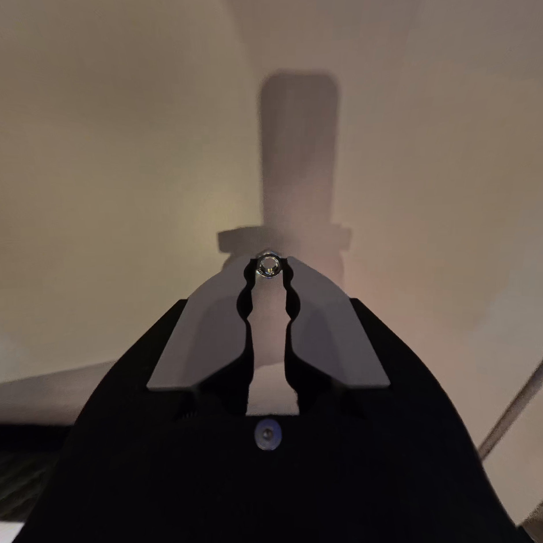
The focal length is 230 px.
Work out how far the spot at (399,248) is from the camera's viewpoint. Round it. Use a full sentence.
The camera sees the spot at (399,248) at a depth of 18 centimetres.
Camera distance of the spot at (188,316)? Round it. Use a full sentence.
As far as I can tell, the spot at (188,316) is 9 centimetres from the camera.
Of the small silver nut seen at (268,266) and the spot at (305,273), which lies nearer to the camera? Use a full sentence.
Of the small silver nut seen at (268,266) and the spot at (305,273), the lower depth value goes to the spot at (305,273).
